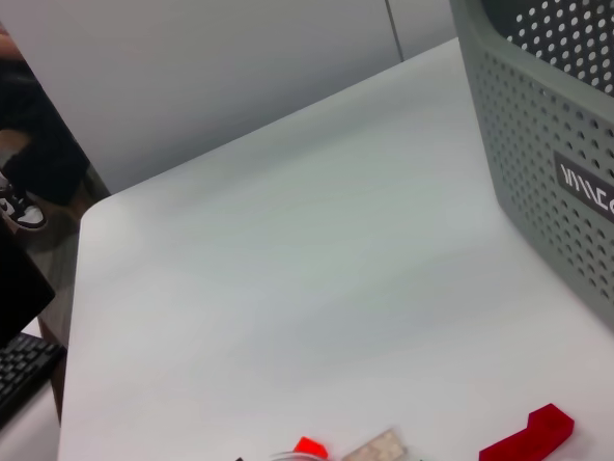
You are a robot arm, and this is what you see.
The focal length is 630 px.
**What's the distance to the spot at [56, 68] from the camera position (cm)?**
69.7 cm

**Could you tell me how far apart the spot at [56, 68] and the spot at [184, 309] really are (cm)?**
35.7 cm

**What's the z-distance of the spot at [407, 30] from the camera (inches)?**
29.1 in

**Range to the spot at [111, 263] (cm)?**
59.7 cm

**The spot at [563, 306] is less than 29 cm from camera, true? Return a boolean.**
false

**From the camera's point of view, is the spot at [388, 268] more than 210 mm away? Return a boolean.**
true

